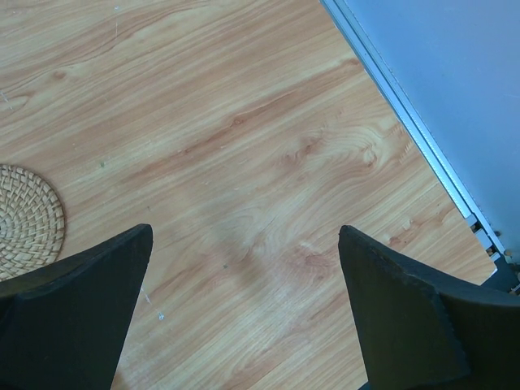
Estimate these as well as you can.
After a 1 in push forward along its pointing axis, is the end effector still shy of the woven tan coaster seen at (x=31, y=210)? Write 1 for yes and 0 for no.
1
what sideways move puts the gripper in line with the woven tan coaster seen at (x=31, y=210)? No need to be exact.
About 17 cm to the left.
